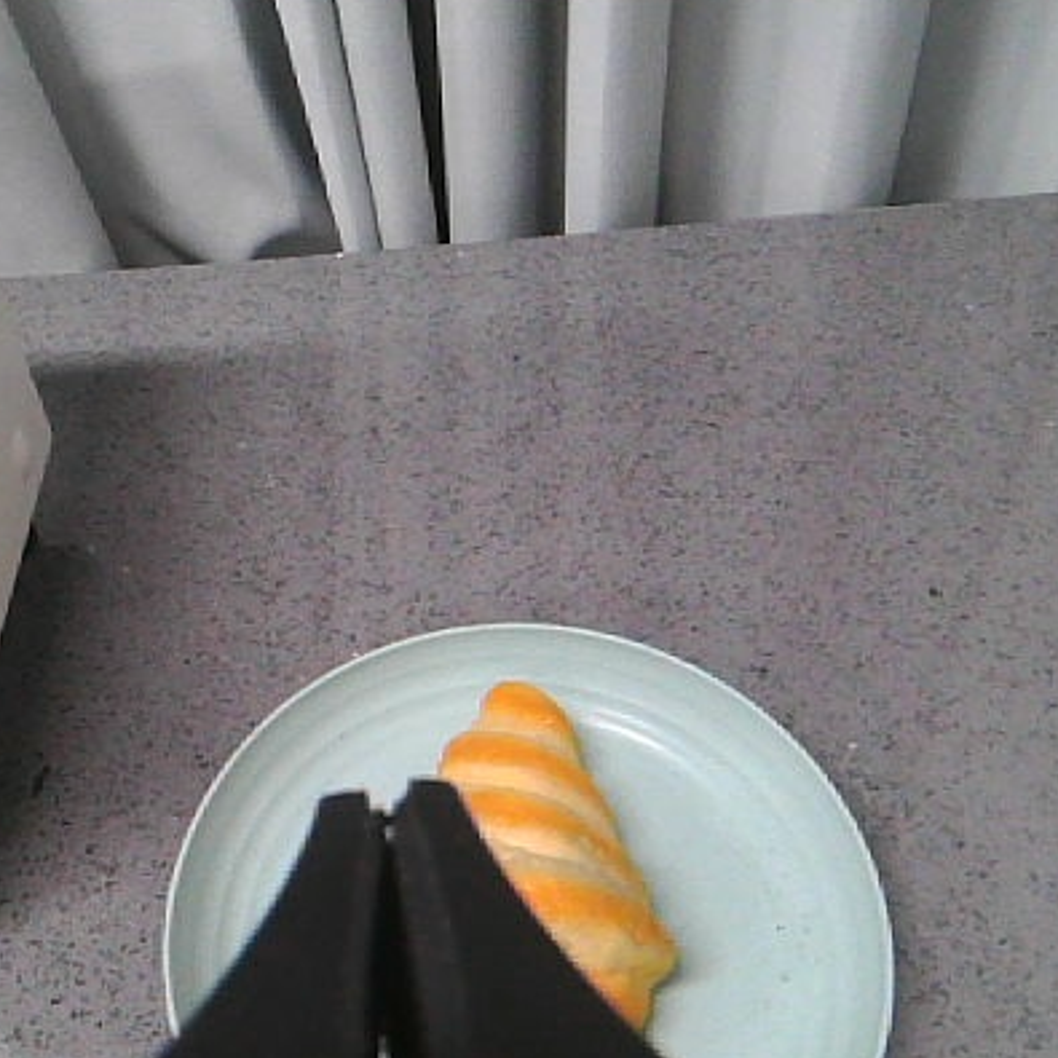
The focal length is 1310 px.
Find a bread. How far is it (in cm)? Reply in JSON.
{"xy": [542, 815], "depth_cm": 36.5}
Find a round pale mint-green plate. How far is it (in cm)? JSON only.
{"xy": [745, 842], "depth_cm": 40.1}
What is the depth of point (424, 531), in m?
0.511
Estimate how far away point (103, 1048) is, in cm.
38.0
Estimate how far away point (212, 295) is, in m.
0.628
